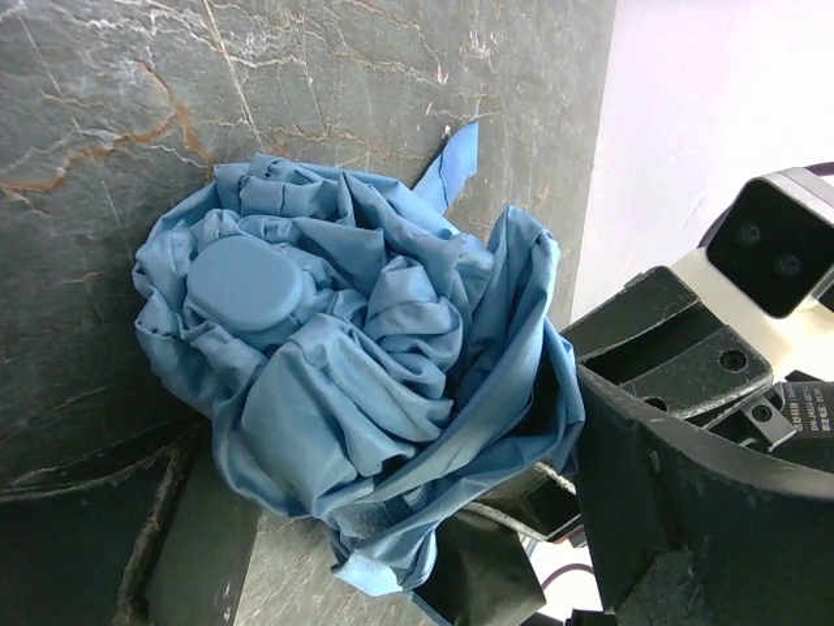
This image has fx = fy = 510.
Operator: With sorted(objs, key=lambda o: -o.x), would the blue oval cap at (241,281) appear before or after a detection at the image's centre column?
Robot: after
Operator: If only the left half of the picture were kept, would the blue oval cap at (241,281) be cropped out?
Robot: no
